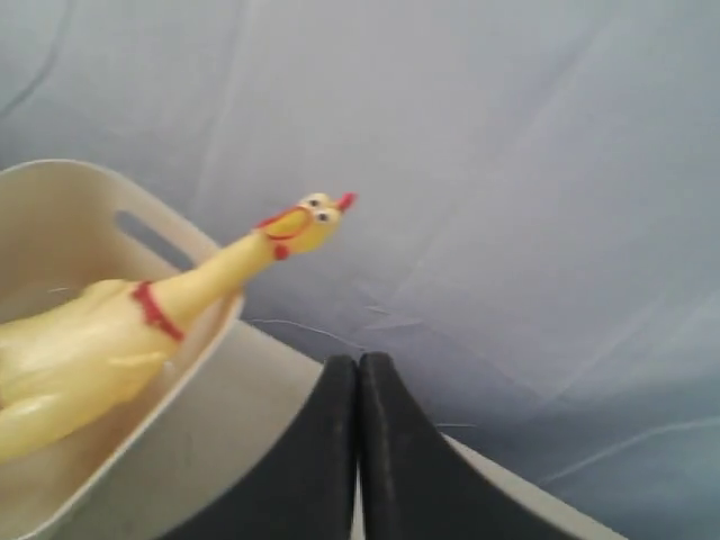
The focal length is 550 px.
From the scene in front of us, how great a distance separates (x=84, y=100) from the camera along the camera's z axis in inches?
24.49

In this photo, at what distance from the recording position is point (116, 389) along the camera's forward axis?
0.351 meters

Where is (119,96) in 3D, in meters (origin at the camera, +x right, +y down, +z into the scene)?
(-0.257, -0.163, 0.604)

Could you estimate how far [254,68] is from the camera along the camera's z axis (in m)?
0.531

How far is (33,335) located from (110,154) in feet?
1.213

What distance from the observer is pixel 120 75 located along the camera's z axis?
0.586 meters

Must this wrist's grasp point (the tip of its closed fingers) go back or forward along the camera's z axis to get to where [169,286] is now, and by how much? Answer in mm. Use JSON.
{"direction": "forward", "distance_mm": 263}

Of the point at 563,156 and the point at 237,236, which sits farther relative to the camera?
the point at 237,236

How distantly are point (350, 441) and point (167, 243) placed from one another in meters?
0.418

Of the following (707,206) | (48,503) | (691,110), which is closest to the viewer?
(48,503)

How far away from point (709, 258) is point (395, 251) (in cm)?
29.4

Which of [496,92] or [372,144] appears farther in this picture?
[372,144]

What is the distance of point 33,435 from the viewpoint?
32.1 centimetres

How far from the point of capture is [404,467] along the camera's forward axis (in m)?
0.074

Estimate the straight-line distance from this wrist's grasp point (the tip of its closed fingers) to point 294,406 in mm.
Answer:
427

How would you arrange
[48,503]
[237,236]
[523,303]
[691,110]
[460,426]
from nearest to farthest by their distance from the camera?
[48,503], [691,110], [523,303], [237,236], [460,426]

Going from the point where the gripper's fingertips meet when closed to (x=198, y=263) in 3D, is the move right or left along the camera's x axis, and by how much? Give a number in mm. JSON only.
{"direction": "left", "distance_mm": 120}

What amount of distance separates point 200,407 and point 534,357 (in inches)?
14.74

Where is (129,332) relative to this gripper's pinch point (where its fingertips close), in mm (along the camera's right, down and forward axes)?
(-146, 23, 239)

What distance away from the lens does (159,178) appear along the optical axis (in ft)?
2.163

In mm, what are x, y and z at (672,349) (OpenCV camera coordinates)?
(321, 105, 572)

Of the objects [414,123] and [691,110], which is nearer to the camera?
[691,110]

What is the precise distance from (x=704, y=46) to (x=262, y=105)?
0.376 m

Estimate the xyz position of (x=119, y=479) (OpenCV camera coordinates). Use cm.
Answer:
(-17.9, 17.5, 42.0)

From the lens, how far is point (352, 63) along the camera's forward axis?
1.626 ft

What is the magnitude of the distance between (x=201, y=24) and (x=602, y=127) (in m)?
0.367

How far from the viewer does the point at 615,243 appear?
1.708ft
